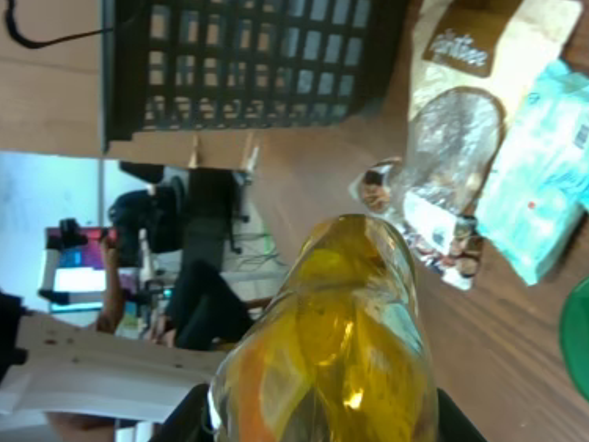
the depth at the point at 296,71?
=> Approx. 49cm.
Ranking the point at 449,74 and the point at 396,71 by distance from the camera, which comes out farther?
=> The point at 396,71.
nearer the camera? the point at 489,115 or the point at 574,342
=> The point at 574,342.
